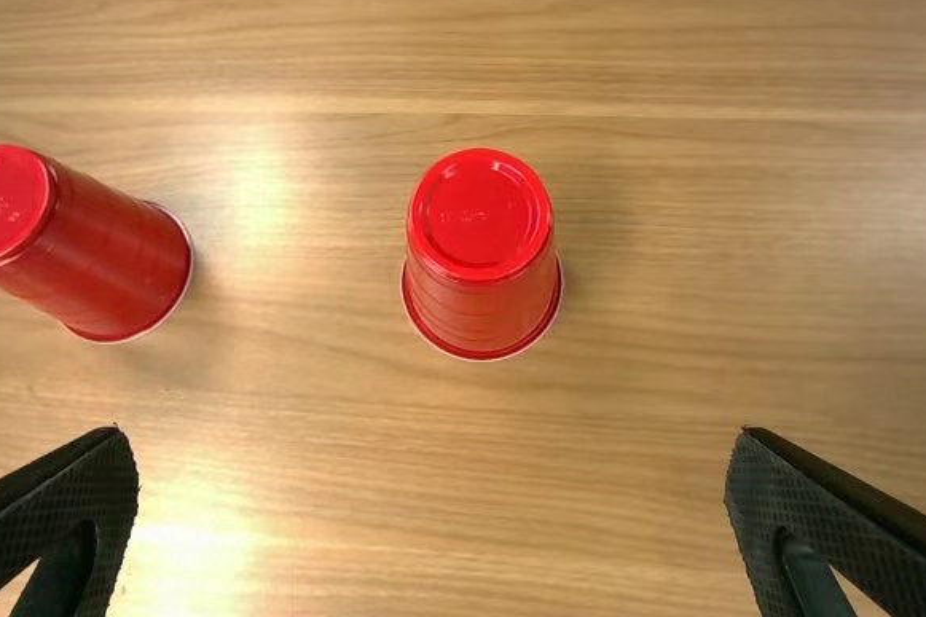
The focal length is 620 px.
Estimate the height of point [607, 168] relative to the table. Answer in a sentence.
Point [607, 168] is 0.0 centimetres above the table.

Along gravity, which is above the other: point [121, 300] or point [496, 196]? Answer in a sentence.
Of point [121, 300] and point [496, 196], point [496, 196] is higher.

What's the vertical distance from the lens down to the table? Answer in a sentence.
The camera is 36.4 centimetres above the table.

